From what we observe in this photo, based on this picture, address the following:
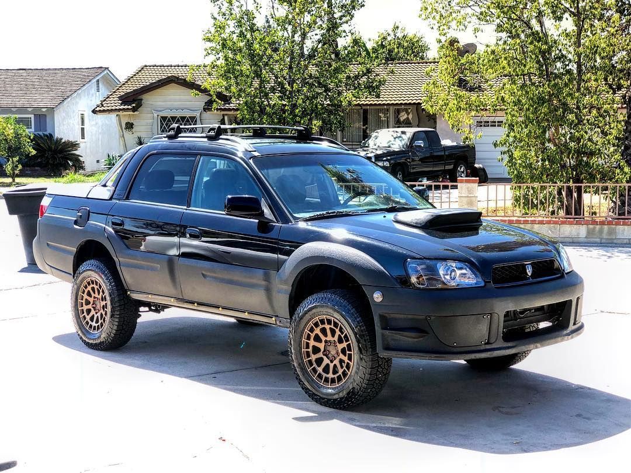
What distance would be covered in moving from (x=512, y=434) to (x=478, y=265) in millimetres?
1082

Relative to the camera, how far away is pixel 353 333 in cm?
551

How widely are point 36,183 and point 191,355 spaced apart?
2914 centimetres

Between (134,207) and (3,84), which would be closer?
(134,207)

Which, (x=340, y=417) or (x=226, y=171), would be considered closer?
(x=340, y=417)

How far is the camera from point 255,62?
978 inches

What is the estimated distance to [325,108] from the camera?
26078mm

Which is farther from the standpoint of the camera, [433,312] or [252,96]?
[252,96]

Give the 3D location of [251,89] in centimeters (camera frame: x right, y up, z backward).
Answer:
(-193, 445, -2530)

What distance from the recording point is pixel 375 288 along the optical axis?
5449mm

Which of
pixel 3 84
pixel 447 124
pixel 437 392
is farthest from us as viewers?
pixel 3 84

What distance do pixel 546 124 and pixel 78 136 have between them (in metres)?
33.0

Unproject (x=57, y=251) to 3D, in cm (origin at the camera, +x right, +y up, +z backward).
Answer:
(-247, -15, -805)

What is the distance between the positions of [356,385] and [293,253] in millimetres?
1059

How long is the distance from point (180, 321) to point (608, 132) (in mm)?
11620

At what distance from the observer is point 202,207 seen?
6836 millimetres

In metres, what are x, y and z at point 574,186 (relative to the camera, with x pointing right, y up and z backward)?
(5.17, 1.00, -16.77)

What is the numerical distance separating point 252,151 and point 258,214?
659mm

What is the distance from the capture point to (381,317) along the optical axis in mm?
5422

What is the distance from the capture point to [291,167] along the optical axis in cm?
673

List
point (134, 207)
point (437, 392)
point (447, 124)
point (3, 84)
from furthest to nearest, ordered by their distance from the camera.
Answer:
point (3, 84), point (447, 124), point (134, 207), point (437, 392)

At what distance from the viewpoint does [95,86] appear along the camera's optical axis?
48.0 metres

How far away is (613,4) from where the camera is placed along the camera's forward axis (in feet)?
55.9
